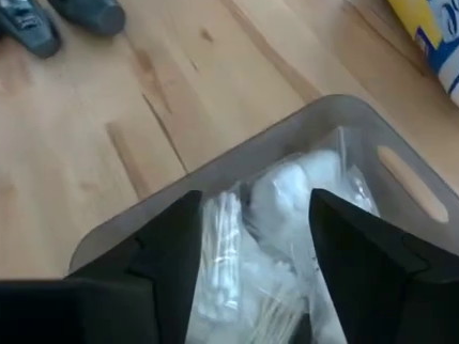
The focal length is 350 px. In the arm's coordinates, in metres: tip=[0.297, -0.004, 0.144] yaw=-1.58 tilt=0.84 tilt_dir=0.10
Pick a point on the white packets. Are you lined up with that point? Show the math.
White packets: at (291, 210)
Going straight down, the gripper lands at: (269, 263)
Error right in the image ~ 0.016 m
Error up in the image ~ 0.033 m
Image right, in the arm's axes = (cos(yaw), sin(yaw)) = (cos(-1.58), sin(-1.58)) = (-0.009, -1.000)
Image up, in the arm's axes = (-sin(yaw), cos(yaw)) = (1.000, -0.009)
Move = error right * image right + error up * image up = 0.016 * (-0.009, -1.000) + 0.033 * (1.000, -0.009) = (0.033, -0.016) m
Goal = tip + move = (0.297, -0.004) + (0.033, -0.016) = (0.330, -0.020) m
Length of the move = sqrt(0.033**2 + (-0.016)**2) = 0.037 m
Lined up (within 0.02 m)? 0.037 >= 0.02, so no
